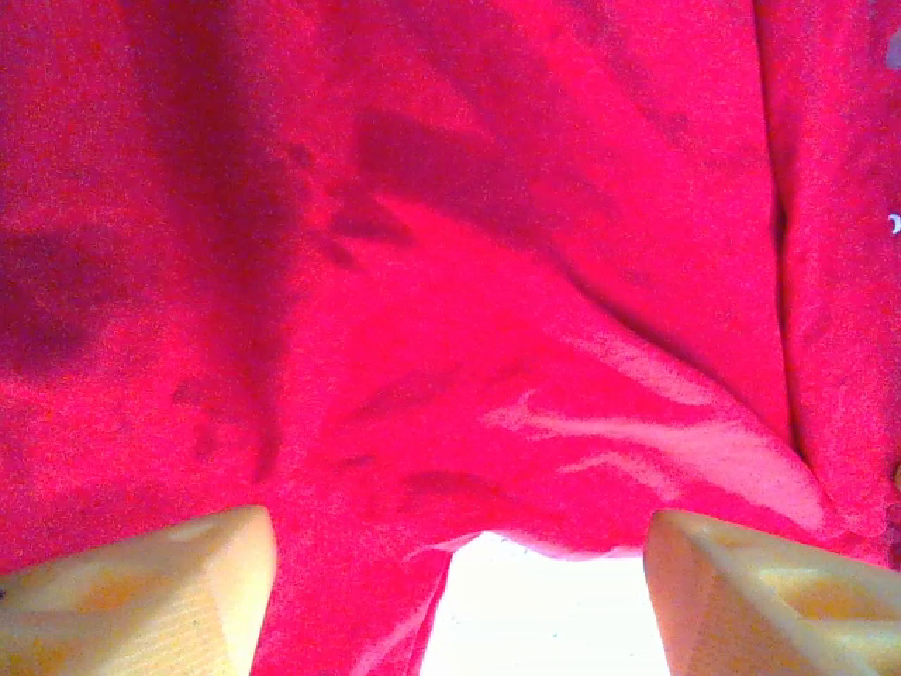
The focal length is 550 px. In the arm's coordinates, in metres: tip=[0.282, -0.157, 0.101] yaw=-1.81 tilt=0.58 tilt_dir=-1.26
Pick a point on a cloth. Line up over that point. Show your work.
Cloth: at (408, 275)
Going straight down, the gripper lands at: (324, 404)
Error right in the image ≈ 0.029 m
Error up in the image ≈ 0.038 m
Image right, in the arm's axes = (cos(yaw), sin(yaw)) = (cos(-1.81), sin(-1.81)) = (-0.237, -0.972)
Image up, in the arm's axes = (-sin(yaw), cos(yaw)) = (0.972, -0.237)
Move = error right * image right + error up * image up = 0.029 * (-0.237, -0.972) + 0.038 * (0.972, -0.237) = (0.030, -0.037) m
Goal = tip + move = (0.282, -0.157) + (0.030, -0.037) = (0.312, -0.194) m
Distance to move = sqrt(0.030^2 + (-0.037)^2) = 0.048 m
Lined up before moving (within 0.02 m)? 0.048 >= 0.02, so no
